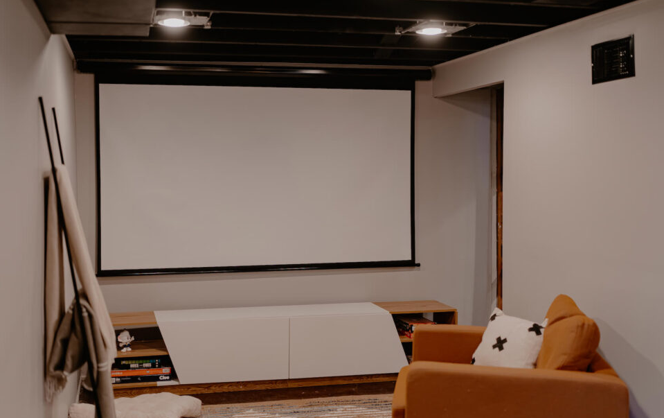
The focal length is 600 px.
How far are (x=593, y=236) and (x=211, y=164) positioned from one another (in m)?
2.67

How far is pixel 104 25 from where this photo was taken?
2.53m

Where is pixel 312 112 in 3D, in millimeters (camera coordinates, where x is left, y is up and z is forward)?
(151, 746, 4670)

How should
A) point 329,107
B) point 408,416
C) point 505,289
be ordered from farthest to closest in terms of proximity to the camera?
point 329,107 → point 505,289 → point 408,416

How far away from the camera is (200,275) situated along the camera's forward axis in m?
4.52

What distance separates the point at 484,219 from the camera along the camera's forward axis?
5.02 meters

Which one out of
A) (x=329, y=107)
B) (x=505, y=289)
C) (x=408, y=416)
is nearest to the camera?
(x=408, y=416)

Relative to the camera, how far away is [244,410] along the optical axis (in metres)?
3.97

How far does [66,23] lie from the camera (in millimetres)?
2580

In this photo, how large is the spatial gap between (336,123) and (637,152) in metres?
2.31

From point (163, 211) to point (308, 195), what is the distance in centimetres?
110

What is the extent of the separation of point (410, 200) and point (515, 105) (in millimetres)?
1279

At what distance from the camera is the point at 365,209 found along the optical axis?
4784 mm

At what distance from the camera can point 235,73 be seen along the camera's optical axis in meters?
4.53

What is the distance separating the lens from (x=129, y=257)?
14.4ft

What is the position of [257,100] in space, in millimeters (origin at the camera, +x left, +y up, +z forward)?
(563, 820, 4572)

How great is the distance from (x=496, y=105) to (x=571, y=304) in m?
2.33

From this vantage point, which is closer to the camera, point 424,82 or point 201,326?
point 201,326

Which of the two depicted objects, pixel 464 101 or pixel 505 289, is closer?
pixel 505 289

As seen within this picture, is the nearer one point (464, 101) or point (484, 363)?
point (484, 363)

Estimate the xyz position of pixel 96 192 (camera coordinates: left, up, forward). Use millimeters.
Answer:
(1702, 120, 4336)

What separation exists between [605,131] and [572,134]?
9.4 inches

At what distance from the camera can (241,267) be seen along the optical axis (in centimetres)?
457
